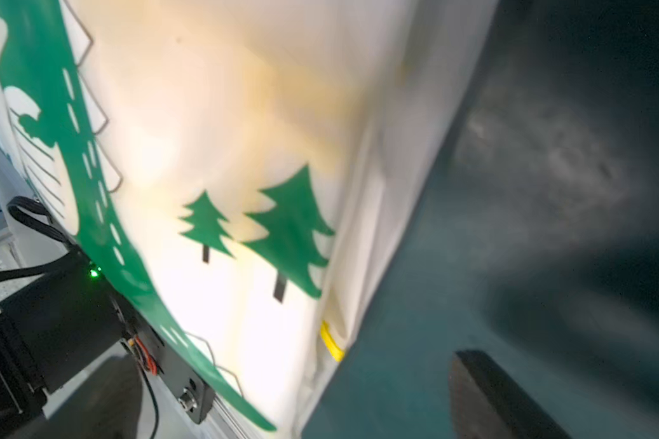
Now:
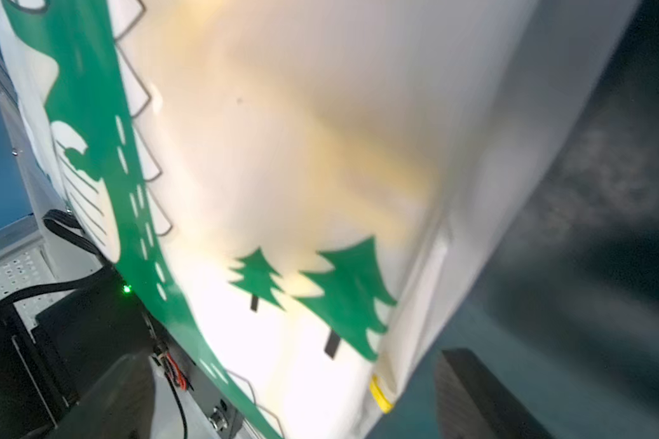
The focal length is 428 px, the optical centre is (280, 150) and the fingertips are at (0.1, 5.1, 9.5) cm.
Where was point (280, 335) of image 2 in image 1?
[231, 285]
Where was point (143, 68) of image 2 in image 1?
[83, 10]
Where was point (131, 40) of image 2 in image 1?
out of view
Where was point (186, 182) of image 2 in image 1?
[131, 127]
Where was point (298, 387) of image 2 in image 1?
[252, 339]
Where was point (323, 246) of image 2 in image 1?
[263, 183]
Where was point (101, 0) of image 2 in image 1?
out of view
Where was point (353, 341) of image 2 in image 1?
[298, 280]
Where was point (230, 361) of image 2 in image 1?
[186, 320]
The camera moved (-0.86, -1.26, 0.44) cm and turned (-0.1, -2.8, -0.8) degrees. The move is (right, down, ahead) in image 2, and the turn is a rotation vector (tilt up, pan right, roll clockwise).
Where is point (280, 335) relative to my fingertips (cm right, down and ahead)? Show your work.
Same point in image 1: (231, 285)
Lens distortion: small
Without the rotation = (231, 285) rotated by (0.1, 2.8, 0.8) degrees = (250, 283)
Parallax in y = 283 - 335 = -52 px
Pixels from centre = 283 - 150 = 133 px
Depth = (focal length * move down - pixels from centre * move ahead) / parallax = (428 * (-1.26) - 133 * 0.44) / (-52) = (-539.28 - 58.52) / (-52) = -597.8 / (-52) = 11.5 cm
Right of the camera ≈ 0.0 cm
Down from the camera ≈ 4.6 cm
From the fingertips = (right, down, depth) - fingertips = (0.0, 4.6, 11.5) - (0.1, 5.1, 9.5) = (-0.1, -0.5, 2.0) cm
Between the fingers? no
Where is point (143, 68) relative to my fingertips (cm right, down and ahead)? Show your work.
Same point in image 1: (83, 10)
Lens distortion: small
Without the rotation = (83, 10) rotated by (0.1, 2.8, 0.8) degrees = (110, 10)
Parallax in y = 10 - 68 = -58 px
Pixels from centre = 10 - 150 = -140 px
Depth = (focal length * move down - pixels from centre * move ahead) / parallax = (428 * (-1.26) - (-140) * 0.44) / (-58) = (-539.28 - (-61.6)) / (-58) = -477.68 / (-58) = 8.2 cm
Right of the camera = (x - centre x) * depth / focal length = (143 - 280) * 8.2 / 428 = -2.6 cm
Down from the camera = (y - centre y) * depth / focal length = (68 - 150) * 8.2 / 428 = -1.6 cm
From the fingertips = (right, down, depth) - fingertips = (-2.6, -1.6, 8.2) - (0.1, 5.1, 9.5) = (-2.7, -6.7, -1.3) cm
Between the fingers? no
